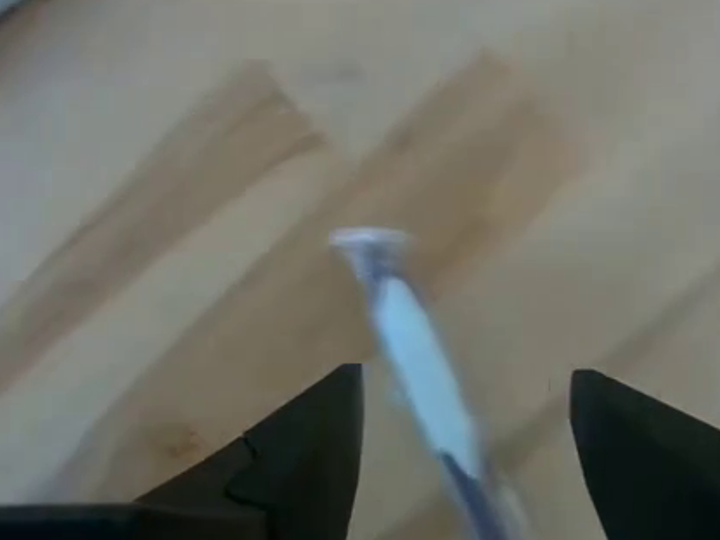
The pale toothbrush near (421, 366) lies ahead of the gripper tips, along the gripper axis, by 45 mm.
